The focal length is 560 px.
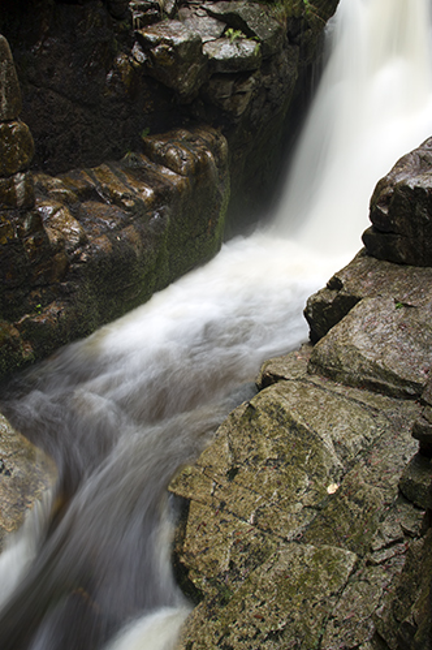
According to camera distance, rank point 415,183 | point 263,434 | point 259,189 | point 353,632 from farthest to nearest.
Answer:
1. point 259,189
2. point 415,183
3. point 263,434
4. point 353,632

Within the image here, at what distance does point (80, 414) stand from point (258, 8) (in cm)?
716

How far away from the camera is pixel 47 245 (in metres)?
6.56

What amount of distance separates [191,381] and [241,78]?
525cm

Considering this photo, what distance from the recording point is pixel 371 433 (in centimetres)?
417

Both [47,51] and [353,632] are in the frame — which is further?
[47,51]

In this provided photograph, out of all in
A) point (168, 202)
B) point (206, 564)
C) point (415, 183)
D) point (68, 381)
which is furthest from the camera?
point (168, 202)

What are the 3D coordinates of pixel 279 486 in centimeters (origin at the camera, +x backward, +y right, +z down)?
(-396, 44, 113)

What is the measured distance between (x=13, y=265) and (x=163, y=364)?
2.13 metres

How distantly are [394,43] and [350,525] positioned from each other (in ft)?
38.6

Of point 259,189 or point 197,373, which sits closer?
point 197,373

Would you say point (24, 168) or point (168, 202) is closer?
point (24, 168)

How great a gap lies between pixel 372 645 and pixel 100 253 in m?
5.57

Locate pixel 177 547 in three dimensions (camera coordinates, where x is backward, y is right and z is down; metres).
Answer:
(-3.95, -0.27, 1.56)

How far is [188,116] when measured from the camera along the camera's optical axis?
9.00 metres

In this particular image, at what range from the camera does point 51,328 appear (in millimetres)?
6818

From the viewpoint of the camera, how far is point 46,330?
22.2 ft

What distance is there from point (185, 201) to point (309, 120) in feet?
16.1

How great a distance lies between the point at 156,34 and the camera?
7849mm

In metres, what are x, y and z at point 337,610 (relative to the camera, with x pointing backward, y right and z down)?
(-2.99, 0.64, 1.49)

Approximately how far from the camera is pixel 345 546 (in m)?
3.39

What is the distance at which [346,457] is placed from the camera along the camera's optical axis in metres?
4.02

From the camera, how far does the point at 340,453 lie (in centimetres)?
405
